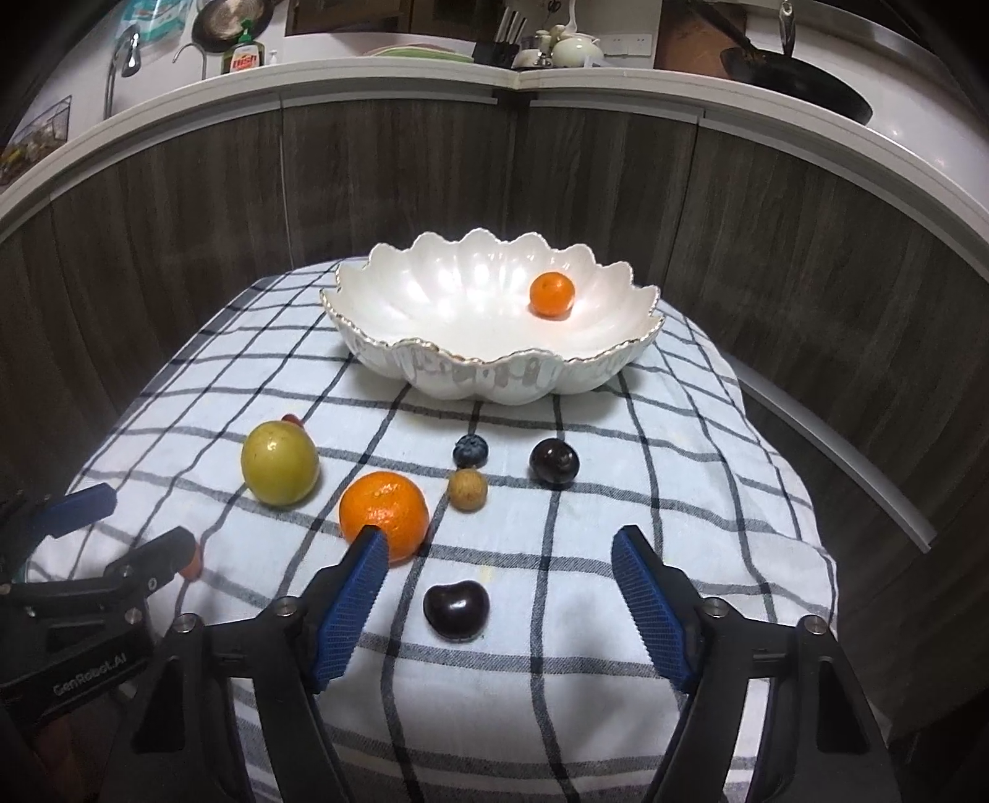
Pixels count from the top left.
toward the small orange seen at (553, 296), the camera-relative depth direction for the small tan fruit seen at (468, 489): farther
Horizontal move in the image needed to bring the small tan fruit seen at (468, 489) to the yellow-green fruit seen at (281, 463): left.
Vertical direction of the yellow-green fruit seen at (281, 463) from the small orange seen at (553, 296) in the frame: down
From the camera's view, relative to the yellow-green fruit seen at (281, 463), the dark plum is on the right.
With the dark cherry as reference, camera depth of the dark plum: farther.
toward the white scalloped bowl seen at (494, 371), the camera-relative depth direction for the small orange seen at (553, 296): closer
